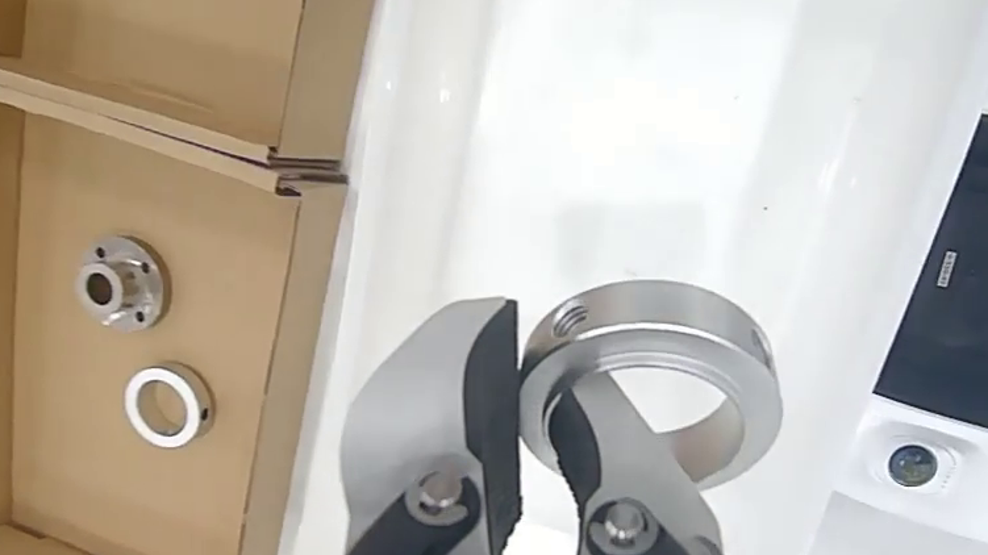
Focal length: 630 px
Prompt: Can the hand, opened 0.08 m, get around the small flanged metal hub? Yes or no?
Response: Yes.

Prompt: Tell me which of the thick silver metal collar and the small flanged metal hub sits nearer to the lens.
Response: The thick silver metal collar.

